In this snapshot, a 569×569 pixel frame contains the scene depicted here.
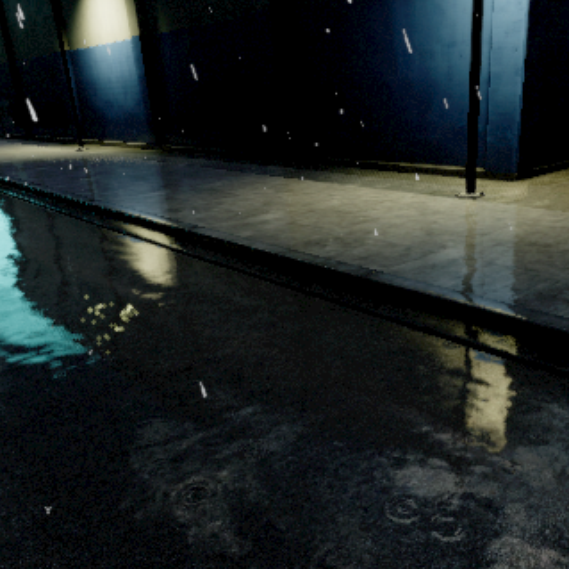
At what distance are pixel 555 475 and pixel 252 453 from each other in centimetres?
220

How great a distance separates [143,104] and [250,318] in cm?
2548

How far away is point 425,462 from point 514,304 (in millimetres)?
2797

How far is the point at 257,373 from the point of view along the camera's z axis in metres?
5.61

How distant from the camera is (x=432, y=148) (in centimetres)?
1736

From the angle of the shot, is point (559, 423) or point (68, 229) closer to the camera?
point (559, 423)

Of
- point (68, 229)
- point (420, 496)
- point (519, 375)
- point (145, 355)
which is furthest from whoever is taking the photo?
point (68, 229)

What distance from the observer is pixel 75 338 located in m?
6.89

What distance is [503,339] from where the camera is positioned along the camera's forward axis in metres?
5.68

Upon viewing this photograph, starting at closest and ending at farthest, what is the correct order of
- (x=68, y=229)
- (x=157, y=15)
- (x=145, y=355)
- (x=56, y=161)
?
(x=145, y=355)
(x=68, y=229)
(x=56, y=161)
(x=157, y=15)

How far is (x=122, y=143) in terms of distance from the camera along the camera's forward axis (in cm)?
3294

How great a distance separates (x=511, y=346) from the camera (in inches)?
217

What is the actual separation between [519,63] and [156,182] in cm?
1038

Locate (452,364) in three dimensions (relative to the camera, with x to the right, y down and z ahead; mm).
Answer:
(1660, 795, 5413)

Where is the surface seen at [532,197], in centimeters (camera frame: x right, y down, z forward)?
(577, -201, 1273)

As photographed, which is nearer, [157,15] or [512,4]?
[512,4]

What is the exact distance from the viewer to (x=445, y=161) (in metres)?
17.1

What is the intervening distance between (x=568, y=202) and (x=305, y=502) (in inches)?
417

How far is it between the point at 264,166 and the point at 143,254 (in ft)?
37.3

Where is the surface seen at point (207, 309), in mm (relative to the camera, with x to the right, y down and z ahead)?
(-939, 338, 7462)

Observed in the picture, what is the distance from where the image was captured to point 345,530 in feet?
11.3

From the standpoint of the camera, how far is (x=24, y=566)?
3.50 meters

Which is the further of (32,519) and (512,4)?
(512,4)
